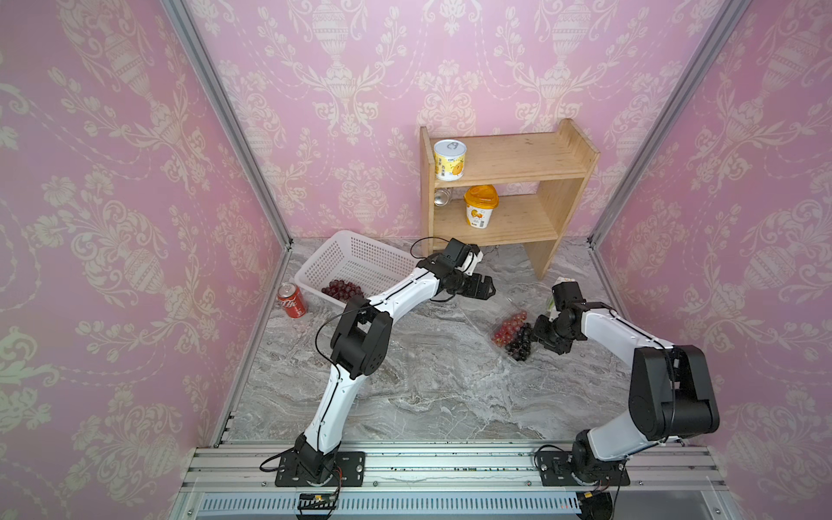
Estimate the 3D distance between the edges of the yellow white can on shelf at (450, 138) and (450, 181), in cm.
9.8
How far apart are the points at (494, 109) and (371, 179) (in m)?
0.429
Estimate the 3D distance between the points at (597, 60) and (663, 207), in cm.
44.7
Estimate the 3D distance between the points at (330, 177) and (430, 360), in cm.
66.7
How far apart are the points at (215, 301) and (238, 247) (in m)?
0.194
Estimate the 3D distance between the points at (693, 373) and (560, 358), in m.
0.480
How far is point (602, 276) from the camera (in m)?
1.156
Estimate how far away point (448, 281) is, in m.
0.750
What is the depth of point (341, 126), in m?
0.928
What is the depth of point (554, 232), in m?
0.955
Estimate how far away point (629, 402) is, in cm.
50.4
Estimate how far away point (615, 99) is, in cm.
86.0
